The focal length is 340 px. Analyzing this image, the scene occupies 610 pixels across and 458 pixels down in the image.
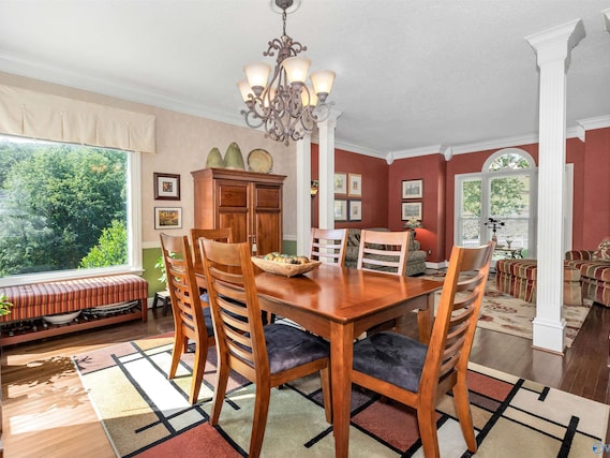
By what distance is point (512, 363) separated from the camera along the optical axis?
8.98 ft

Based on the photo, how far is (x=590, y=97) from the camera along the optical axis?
448 centimetres

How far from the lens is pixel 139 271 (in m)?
3.99

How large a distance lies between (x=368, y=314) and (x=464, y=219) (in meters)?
6.74

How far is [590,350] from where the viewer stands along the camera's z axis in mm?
3007

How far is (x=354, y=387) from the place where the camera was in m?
2.27

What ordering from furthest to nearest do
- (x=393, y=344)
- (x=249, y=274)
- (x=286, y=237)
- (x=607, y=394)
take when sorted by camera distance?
(x=286, y=237) > (x=607, y=394) > (x=393, y=344) > (x=249, y=274)

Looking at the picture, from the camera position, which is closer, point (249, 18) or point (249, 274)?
point (249, 274)

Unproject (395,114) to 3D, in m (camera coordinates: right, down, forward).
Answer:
(1.30, -1.67, 5.07)

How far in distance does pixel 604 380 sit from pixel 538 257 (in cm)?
96

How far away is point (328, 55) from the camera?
10.4 ft

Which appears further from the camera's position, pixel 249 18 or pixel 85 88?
pixel 85 88

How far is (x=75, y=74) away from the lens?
11.2 ft

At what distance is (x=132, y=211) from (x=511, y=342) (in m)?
4.12

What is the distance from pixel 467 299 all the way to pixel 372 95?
338 centimetres

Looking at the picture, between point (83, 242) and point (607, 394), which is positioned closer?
point (607, 394)

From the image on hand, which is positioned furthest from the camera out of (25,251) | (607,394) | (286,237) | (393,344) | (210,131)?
(286,237)

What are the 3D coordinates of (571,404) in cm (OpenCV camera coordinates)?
(160, 106, 213)

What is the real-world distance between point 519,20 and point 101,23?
3189 mm

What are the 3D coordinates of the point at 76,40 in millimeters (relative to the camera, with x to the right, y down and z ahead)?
(-1908, -1575, 2811)

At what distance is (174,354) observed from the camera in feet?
7.64

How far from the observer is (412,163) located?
7705 millimetres

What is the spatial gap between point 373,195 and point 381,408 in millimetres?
6053
